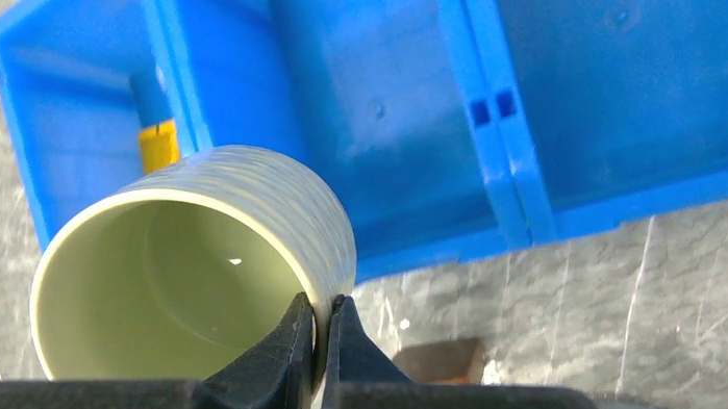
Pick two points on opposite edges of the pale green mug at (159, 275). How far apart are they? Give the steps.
Actual size ≈ 10.8 cm
Opposite edges: (30, 308), (350, 227)
Size in pixels = √((350 − 30)² + (308 − 227)²) = 330 px
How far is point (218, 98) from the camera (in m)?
0.259
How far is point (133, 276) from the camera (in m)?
0.172
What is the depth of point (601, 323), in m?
0.280
